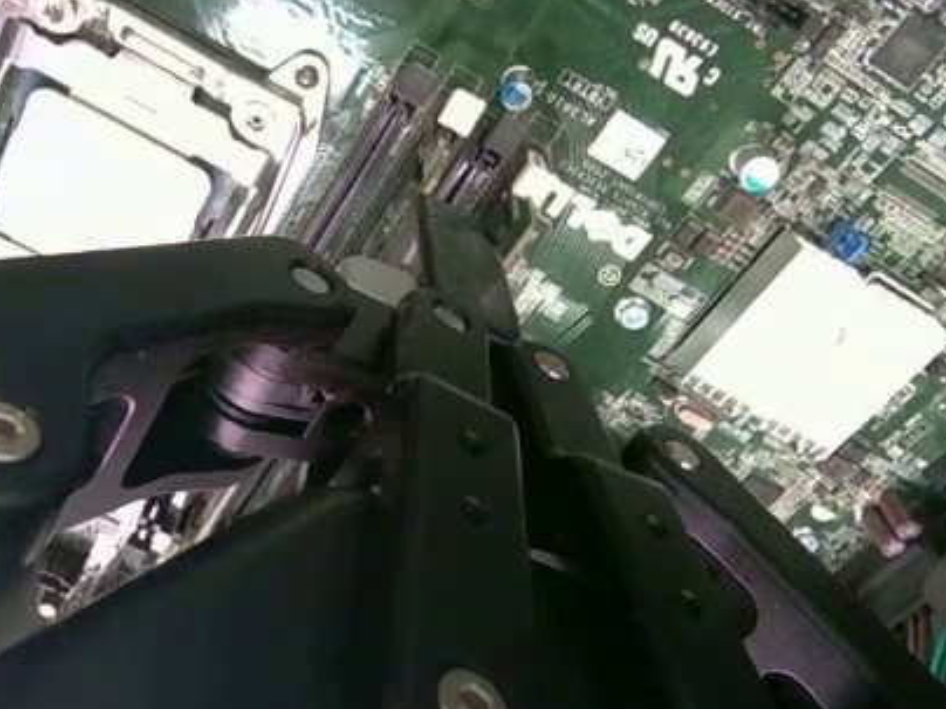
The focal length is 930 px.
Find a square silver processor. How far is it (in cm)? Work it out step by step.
Position in the image: (811, 342)
Endpoints: (750, 416), (873, 278)
Size in the image = sqrt((873 - 750)**2 + (416 - 278)**2) = 185 px
Physical size ~ 4.2 cm
Distance from the camera = focal length * physical size / size in the image = 930 * 4.2 / 185 = 21.1 cm
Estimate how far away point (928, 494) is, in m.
0.239
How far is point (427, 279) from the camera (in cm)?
14.4
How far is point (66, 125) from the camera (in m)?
0.199
